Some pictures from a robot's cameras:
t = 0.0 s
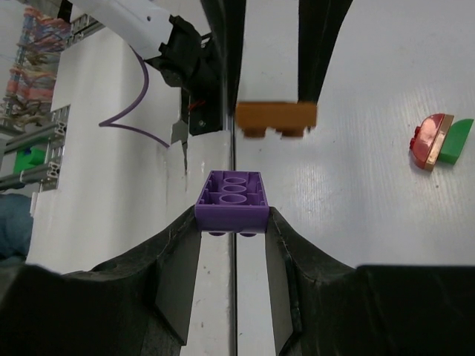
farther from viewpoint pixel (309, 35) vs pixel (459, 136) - Pixel (459, 136)
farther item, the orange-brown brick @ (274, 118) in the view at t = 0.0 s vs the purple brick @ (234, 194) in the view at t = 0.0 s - The purple brick
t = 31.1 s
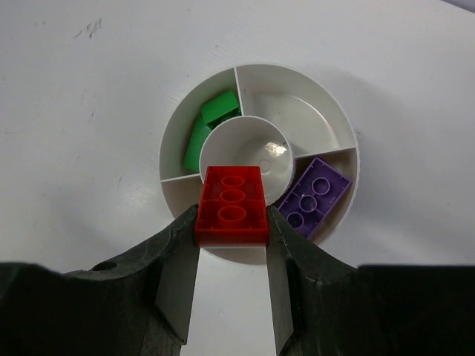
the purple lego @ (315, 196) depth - 216 mm
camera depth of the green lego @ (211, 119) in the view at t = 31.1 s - 241 mm
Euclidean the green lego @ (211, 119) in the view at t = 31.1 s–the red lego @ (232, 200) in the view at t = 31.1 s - 112 mm
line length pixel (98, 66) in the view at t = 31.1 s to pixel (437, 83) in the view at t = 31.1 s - 364 mm
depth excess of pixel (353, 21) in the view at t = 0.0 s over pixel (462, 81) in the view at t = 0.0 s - 93 mm
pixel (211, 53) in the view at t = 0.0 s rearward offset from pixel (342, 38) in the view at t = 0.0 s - 107 mm
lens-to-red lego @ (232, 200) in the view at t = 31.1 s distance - 148 mm
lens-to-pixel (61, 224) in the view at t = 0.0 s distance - 695 mm
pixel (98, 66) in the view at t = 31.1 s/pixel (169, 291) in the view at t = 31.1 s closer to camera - Pixel (169, 291) in the view at t = 31.1 s
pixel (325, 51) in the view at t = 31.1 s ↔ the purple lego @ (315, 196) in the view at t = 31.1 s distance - 161 mm
